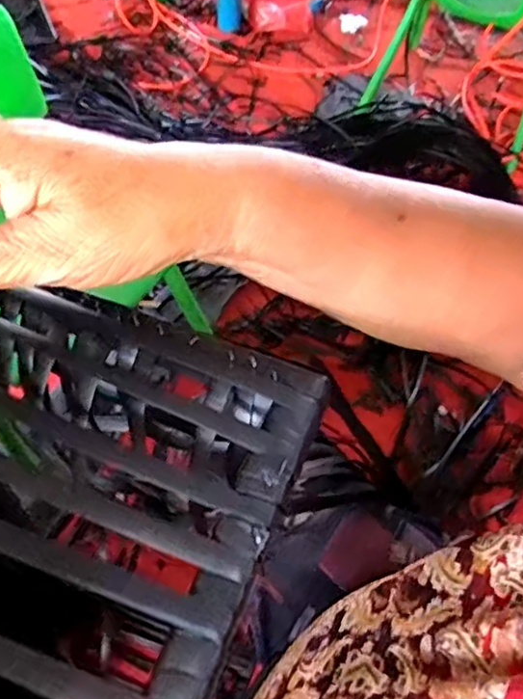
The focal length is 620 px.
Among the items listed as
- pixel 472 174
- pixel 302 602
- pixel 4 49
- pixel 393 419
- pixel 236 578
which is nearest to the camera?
pixel 236 578

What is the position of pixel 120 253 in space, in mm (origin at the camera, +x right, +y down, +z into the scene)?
(-50, -34, 219)

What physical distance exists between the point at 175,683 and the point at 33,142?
0.585 feet

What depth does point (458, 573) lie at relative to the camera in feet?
0.977

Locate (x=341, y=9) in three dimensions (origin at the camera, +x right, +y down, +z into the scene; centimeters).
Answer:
(21.6, -92.0, 162.0)

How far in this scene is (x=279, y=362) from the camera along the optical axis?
0.255 meters

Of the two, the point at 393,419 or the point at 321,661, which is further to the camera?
the point at 393,419

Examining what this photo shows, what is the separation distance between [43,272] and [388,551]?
1.131ft

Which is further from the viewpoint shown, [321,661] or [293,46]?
[293,46]

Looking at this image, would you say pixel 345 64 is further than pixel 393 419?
Yes

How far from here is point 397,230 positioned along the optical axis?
27.3 centimetres

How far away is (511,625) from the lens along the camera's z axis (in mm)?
249

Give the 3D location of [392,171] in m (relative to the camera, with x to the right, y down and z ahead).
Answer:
(0.287, -0.391, 1.331)

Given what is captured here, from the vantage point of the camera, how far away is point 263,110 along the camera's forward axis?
139.1 centimetres

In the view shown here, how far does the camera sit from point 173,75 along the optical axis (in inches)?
56.34

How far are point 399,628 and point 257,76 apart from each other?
4.547 ft

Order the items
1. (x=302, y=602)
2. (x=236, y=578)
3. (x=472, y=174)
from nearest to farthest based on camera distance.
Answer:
(x=236, y=578) → (x=302, y=602) → (x=472, y=174)

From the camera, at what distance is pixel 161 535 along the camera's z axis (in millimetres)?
212

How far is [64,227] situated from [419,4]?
4.747ft

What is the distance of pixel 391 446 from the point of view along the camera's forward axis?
101.2 centimetres

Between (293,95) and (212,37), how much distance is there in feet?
0.930

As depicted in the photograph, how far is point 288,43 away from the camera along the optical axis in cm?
151.8

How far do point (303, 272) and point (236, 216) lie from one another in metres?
0.049
